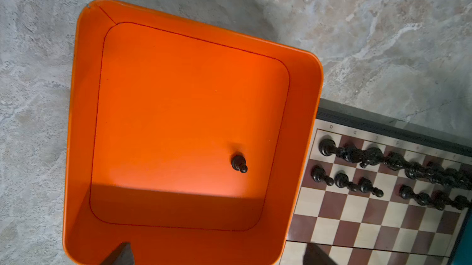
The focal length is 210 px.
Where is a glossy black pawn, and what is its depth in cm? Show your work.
Pixel: (319, 175)
Edge pixels: (312, 167), (328, 185)
Apparent size = √((328 − 312)² + (185 − 167)²) = 24 px
Real size ≈ 2.4 cm
Distance from the camera = focal length × real size / apparent size = 210 × 2.4 / 24 = 21.0 cm
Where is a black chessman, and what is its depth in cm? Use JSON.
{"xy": [365, 186], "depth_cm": 24.2}
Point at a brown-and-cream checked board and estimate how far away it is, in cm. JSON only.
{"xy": [389, 239], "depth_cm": 27.4}
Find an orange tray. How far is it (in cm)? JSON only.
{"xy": [187, 93], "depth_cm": 20.9}
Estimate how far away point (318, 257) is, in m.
0.082
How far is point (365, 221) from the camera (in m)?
0.262
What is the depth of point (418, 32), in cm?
24.8
